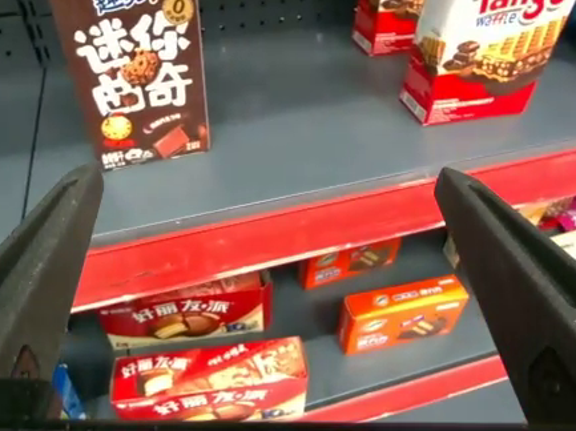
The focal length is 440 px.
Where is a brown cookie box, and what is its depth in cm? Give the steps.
Location: (125, 59)
Endpoints: (68, 62), (201, 50)
Size in pixels = √((201 − 68)² + (62 − 50)²) = 134 px
Physical size ≈ 7.8 cm
Depth = focal length × physical size ÷ size in pixels = 440 × 7.8 ÷ 134 = 25.6 cm
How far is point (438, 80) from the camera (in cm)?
29.6
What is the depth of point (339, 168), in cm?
28.4
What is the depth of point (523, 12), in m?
0.281
